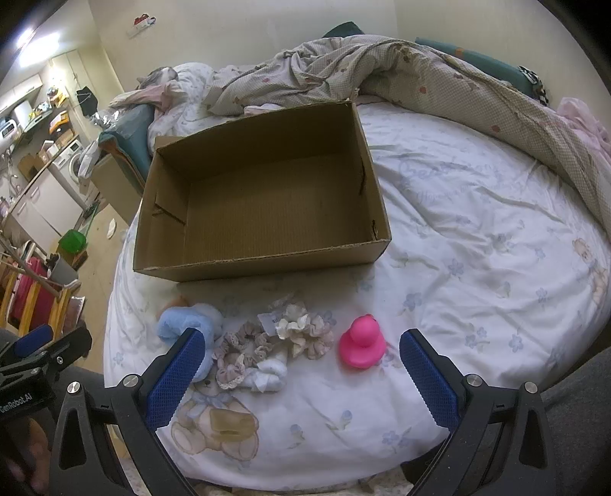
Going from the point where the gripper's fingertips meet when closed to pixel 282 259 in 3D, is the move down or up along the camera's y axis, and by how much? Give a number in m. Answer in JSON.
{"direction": "up", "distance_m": 0.041}

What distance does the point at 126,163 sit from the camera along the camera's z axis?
48.0 centimetres

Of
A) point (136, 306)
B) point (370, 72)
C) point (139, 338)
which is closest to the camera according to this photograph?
point (139, 338)

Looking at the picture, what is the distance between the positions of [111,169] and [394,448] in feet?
3.69

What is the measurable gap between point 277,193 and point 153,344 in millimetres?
279

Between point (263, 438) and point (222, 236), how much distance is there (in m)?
0.27

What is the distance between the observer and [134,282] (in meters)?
0.33

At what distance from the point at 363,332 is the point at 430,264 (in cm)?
12.8

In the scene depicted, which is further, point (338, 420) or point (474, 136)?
point (474, 136)

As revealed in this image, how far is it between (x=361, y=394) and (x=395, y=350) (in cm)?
5.6

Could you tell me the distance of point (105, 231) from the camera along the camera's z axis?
1373 mm

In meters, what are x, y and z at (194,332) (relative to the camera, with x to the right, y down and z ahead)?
(-0.053, 0.033, 0.102)

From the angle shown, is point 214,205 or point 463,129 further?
point 463,129

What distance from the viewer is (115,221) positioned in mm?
1387

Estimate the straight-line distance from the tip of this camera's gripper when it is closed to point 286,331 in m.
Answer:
0.08

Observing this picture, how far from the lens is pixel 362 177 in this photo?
0.26 m

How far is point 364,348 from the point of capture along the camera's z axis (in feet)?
0.67

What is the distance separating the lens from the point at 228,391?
21.6 cm

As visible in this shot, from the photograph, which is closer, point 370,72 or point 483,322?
point 483,322

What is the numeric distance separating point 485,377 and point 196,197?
46.8 cm

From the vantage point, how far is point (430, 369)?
7.3cm

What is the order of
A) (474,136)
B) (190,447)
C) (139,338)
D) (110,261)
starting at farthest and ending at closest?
(110,261)
(474,136)
(139,338)
(190,447)

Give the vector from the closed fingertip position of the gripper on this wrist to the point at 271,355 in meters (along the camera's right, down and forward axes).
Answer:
(-0.034, 0.055, 0.094)

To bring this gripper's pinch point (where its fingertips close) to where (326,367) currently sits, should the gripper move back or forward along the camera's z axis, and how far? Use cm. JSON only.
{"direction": "forward", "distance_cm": 9.0}

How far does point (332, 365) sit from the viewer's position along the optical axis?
0.22 meters

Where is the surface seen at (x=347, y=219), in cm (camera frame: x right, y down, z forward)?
(5.8, -5.9, 30.2)

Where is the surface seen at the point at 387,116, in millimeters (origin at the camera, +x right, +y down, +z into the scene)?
(225, -400, 513)
